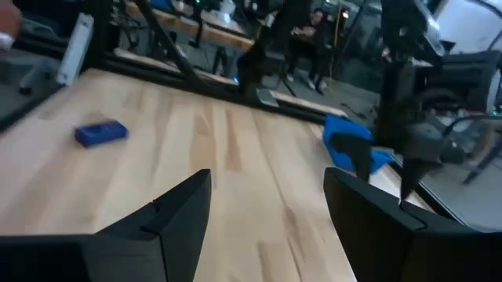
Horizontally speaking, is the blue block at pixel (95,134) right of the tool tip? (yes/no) No.
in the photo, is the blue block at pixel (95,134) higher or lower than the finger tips Higher.
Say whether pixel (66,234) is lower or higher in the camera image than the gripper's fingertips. Lower.
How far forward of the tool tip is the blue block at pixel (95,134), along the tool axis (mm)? 234 mm.
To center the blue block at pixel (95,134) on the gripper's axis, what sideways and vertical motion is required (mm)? Left: 224 mm, then down: 61 mm.
